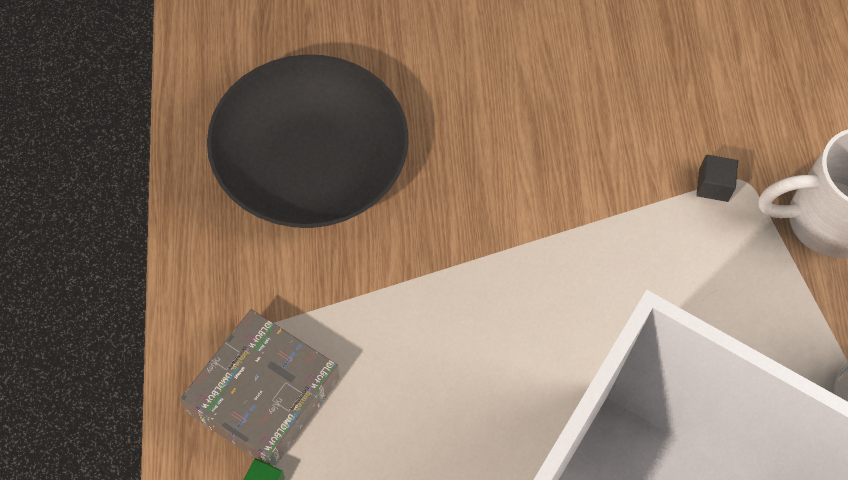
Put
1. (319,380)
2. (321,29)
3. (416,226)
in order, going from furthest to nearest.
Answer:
1. (321,29)
2. (416,226)
3. (319,380)

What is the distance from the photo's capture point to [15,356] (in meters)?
1.777

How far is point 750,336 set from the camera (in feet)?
2.964

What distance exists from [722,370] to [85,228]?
4.387 feet

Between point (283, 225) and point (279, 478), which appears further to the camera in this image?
point (283, 225)

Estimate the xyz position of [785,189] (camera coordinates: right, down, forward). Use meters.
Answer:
(0.264, -0.037, 0.885)

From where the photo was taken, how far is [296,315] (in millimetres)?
900

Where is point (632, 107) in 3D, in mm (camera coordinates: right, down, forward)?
(170, -108, 989)

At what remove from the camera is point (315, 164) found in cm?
95.2

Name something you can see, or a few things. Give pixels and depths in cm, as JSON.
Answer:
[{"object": "cube", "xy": [717, 178], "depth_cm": 93.3}, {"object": "mug", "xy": [817, 201], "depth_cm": 89.4}]

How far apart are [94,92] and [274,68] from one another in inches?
43.71

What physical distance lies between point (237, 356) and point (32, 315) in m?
1.057

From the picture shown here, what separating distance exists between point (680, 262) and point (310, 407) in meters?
0.305

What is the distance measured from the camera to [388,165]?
0.937 metres

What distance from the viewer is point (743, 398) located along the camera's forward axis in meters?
0.755

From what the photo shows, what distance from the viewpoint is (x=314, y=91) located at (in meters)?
0.972

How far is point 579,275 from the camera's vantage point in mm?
921
